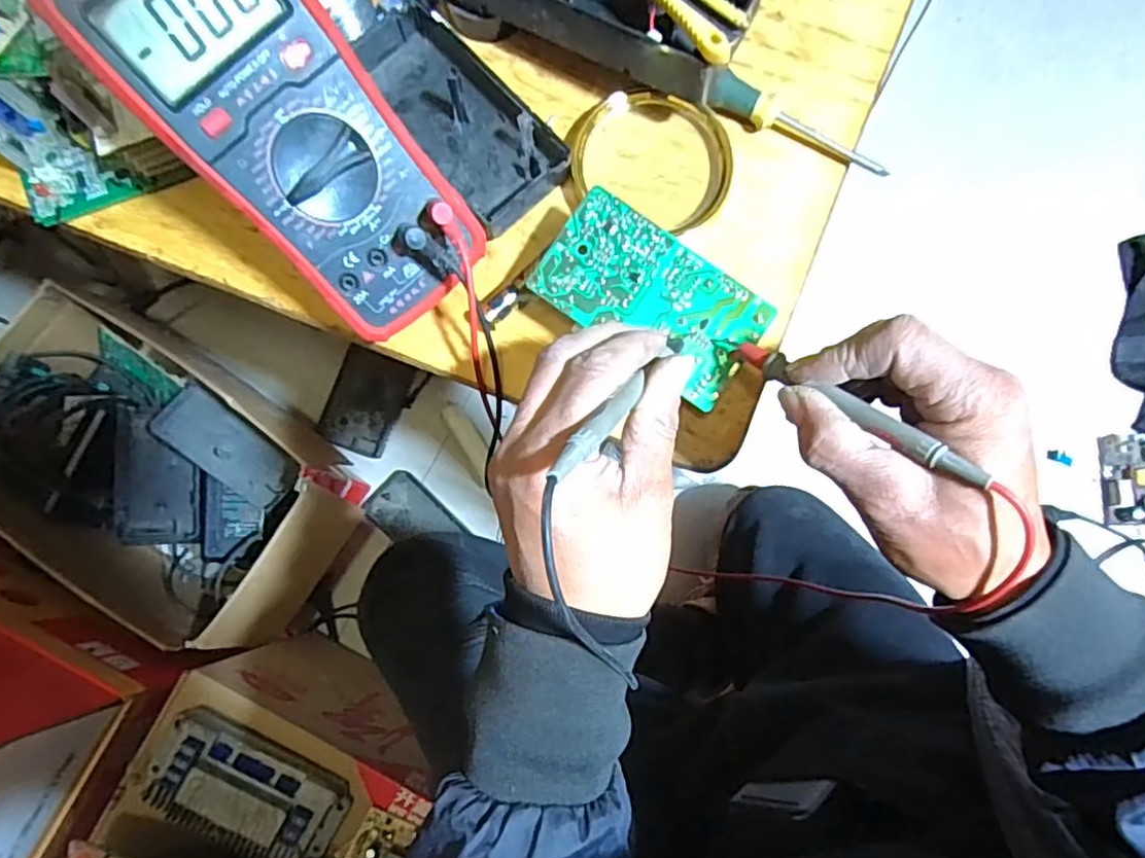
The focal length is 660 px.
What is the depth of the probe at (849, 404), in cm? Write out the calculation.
Endpoints: (738, 344), (989, 487)
True span ≈ 12.7 cm
Span in the image = √((989 - 738)² + (487 - 344)²) = 289 px
Distance from the camera = focal length · true span / span in the image = 660 · 12.7 / 289 = 29.0 cm
